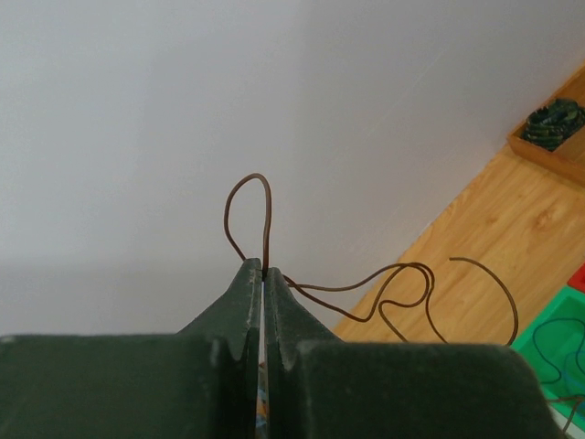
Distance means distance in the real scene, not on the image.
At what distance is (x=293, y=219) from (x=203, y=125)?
0.665 feet

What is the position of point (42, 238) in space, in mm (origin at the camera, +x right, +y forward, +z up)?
(-317, 476, -24)

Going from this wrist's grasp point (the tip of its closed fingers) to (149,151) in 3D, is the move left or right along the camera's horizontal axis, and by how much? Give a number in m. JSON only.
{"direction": "left", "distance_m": 0.170}

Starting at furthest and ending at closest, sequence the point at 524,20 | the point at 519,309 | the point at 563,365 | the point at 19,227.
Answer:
the point at 524,20 → the point at 519,309 → the point at 563,365 → the point at 19,227

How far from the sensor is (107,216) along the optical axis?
498 mm

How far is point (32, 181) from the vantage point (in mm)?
445

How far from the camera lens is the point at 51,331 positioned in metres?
0.529

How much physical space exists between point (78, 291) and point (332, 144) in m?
0.416

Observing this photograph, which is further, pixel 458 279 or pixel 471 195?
pixel 471 195

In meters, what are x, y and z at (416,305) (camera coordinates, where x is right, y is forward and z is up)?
(0.204, 0.668, -0.142)

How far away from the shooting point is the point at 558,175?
63.5cm

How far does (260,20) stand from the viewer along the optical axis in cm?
47.9

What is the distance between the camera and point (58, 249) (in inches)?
19.27

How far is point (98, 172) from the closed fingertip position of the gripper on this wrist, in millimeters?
404

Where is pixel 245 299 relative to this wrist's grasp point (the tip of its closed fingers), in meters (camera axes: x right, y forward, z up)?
(-0.002, -0.045, -0.001)

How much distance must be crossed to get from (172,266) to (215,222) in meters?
0.091

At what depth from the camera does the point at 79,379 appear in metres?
0.031

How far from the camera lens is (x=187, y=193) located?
0.531 meters

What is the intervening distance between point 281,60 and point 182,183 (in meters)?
0.206

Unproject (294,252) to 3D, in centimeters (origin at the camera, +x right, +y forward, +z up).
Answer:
(0.2, 64.6, -5.4)

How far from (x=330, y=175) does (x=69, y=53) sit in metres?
0.377

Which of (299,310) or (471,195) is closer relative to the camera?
(299,310)

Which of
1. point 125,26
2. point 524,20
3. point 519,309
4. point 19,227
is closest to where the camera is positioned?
point 125,26

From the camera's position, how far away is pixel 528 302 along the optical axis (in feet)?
1.849

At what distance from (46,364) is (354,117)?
58.9 cm

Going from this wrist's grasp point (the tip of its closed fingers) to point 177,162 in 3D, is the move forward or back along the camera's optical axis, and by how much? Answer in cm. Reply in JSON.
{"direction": "forward", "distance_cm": 36.0}

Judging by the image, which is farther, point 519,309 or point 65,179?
point 519,309
